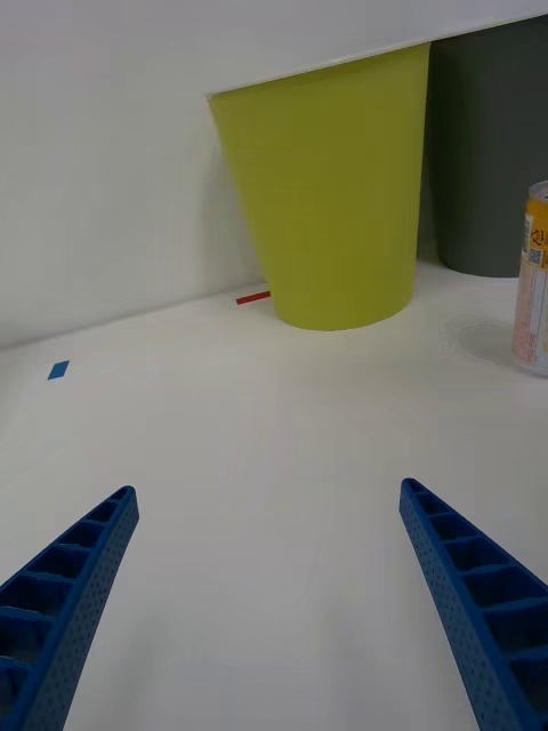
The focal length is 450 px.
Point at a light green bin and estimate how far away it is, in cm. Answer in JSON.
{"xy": [331, 195], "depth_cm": 37.9}
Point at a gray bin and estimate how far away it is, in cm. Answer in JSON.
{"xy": [492, 150], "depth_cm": 41.5}
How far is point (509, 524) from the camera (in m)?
0.228
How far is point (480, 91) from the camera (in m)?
0.390
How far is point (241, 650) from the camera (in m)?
0.201
